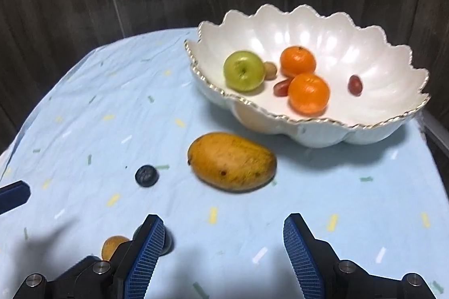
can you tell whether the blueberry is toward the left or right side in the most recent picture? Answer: Left
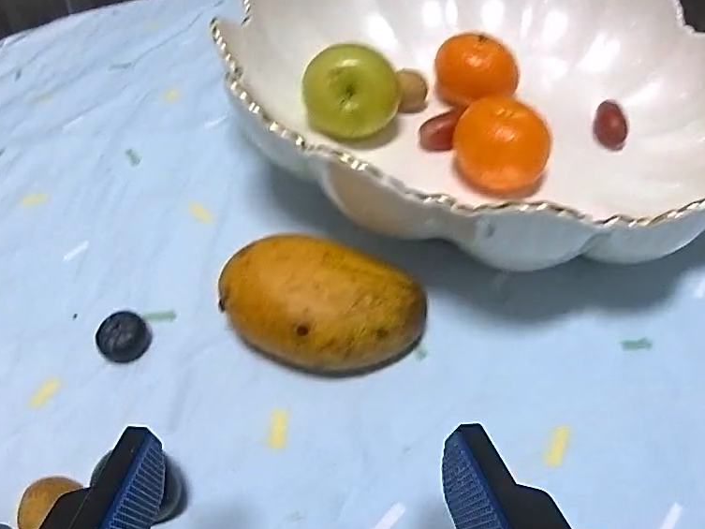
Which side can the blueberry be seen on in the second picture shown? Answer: Left
